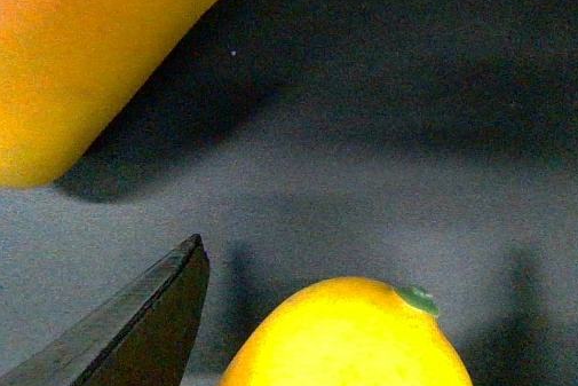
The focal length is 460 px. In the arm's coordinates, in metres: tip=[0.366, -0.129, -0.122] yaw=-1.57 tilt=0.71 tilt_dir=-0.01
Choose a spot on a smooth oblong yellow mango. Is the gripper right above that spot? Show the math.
Smooth oblong yellow mango: pixel (347, 357)
Spot straight below the gripper: (376, 244)
Gap right in the picture ≈ -0.008 m
Gap up in the picture ≈ -0.018 m
Picture right, in the arm's axes = (cos(yaw), sin(yaw)) = (cos(-1.57), sin(-1.57)) = (0.001, -1.000)
Picture up, in the arm's axes = (-sin(yaw), cos(yaw)) = (1.000, 0.001)
Move = gap right · picture right + gap up · picture up = -0.008 · (0.001, -1.000) + (-0.018) · (1.000, 0.001) = (-0.018, 0.008) m
Goal = tip + move = (0.366, -0.129) + (-0.018, 0.008) = (0.348, -0.121) m
Length of the move = √((-0.018)² + 0.008²) = 0.01970 m
Lined up (within 0.02 m)? 0.01970 < 0.02, so yes
